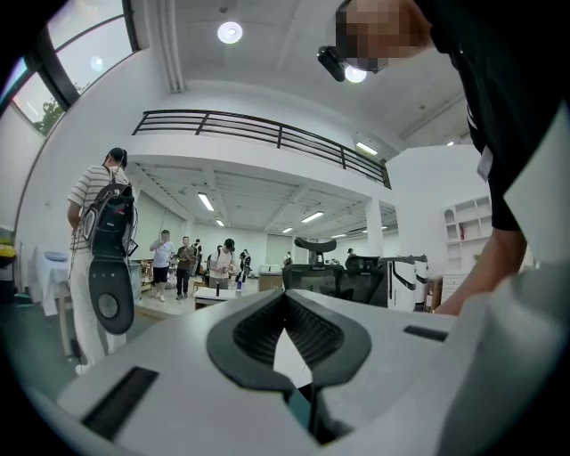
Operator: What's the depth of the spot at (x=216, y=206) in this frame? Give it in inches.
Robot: Its depth is about 162.9 inches.
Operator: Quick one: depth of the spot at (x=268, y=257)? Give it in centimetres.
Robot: It's about 625.7 centimetres away.
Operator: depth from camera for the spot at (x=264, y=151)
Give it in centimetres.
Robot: It's roughly 202.8 centimetres from the lens.
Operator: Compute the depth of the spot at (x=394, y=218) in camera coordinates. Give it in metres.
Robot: Its depth is about 4.240 metres.
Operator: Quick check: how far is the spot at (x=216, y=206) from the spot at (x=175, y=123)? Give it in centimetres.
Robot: They're about 271.1 centimetres apart.
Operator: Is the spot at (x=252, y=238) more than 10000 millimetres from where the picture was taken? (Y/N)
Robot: N
